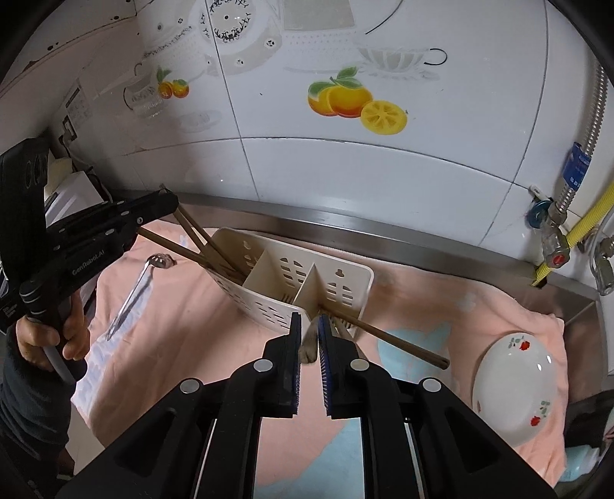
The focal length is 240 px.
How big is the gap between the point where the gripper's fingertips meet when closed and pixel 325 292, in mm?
170

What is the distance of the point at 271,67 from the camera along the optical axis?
17.8 centimetres

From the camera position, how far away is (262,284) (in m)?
0.30

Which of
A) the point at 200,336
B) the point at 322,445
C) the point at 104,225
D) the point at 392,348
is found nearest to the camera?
the point at 104,225

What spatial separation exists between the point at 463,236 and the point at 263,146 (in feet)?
0.93

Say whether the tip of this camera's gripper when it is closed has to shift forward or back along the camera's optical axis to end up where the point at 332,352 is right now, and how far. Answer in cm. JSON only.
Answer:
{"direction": "back", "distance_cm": 3.9}

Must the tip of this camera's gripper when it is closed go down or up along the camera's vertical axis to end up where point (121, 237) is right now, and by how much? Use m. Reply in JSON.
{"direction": "up", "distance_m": 0.053}

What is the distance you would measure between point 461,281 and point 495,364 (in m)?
0.15

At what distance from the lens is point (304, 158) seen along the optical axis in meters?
0.27

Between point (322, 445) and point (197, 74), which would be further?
point (322, 445)

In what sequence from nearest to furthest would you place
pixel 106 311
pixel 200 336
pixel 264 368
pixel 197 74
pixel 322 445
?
pixel 264 368 → pixel 197 74 → pixel 322 445 → pixel 200 336 → pixel 106 311

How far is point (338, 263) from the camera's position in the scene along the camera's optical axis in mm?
244

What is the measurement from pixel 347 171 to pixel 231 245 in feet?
0.57

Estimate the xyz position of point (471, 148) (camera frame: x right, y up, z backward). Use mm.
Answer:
(163, 111, -172)

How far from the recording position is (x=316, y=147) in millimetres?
247

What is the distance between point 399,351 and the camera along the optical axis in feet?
1.00

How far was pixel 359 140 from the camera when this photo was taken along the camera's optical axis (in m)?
0.22

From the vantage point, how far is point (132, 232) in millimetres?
136

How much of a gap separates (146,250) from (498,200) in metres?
0.64

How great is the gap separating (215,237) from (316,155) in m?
0.16

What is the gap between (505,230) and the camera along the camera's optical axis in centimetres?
21.8

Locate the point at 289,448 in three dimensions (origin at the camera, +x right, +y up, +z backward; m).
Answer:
(-0.023, -0.249, -0.242)

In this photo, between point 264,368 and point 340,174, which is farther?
point 340,174

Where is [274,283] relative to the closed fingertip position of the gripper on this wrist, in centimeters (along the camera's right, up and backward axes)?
(-4.5, 0.7, -18.9)

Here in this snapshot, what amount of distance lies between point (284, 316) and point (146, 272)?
1.198ft

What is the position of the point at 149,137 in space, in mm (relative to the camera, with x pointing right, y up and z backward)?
(-276, 219, -307)
